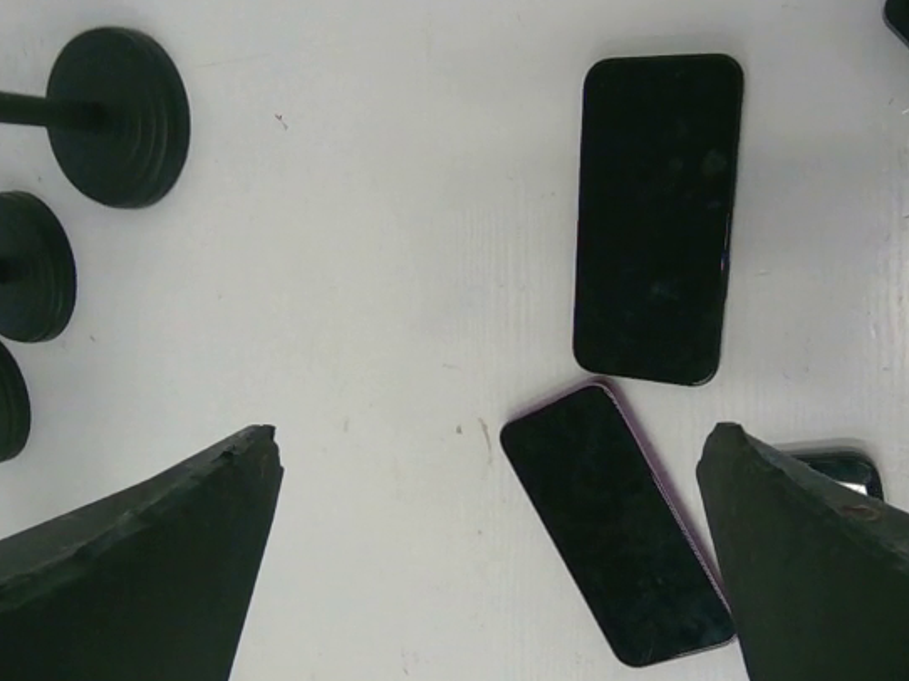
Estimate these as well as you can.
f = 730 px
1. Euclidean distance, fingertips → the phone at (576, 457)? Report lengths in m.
roughly 0.227 m
